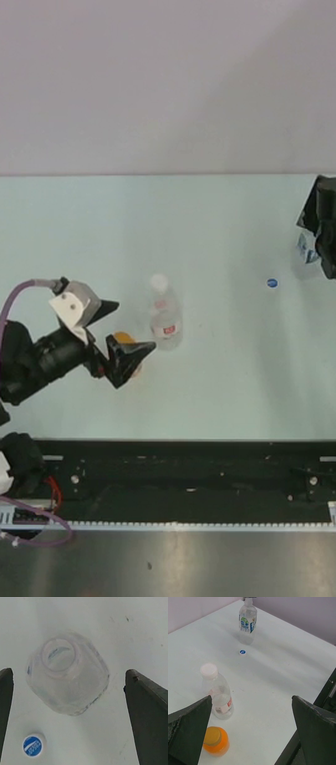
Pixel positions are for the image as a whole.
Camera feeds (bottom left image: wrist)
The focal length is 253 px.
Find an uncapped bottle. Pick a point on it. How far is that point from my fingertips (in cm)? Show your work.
Where the fingertips would meet: at (68, 674), depth ≈ 14.9 cm
Uncapped bottle: at (84, 685), depth ≈ 35.7 cm
Ahead = object depth − fingertip depth = 35.7 − 14.9 = 20.8 cm
Right of the fingertips ≈ 2.0 cm
Down from the fingertips ≈ 3.8 cm
Straight-line distance = √(ahead² + right² + down²) = √(20.8² + 2.0² + 3.8²) = 21.2 cm
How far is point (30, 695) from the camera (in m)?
0.362
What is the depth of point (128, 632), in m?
0.372
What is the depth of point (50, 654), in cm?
37.6
